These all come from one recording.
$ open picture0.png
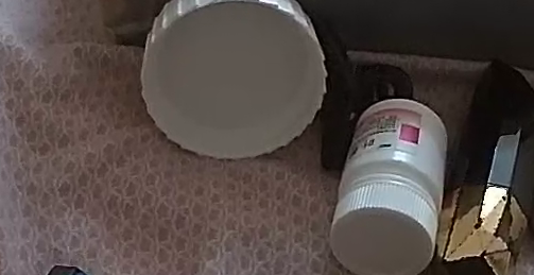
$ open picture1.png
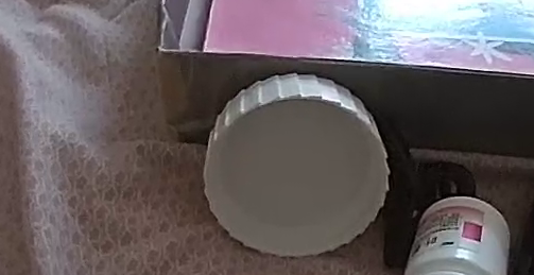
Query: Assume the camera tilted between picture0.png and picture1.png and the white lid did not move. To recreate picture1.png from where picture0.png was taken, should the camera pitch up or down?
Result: Up.
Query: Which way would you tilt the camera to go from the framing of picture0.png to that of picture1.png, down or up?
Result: Up.
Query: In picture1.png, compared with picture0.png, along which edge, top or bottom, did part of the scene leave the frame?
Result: Bottom.
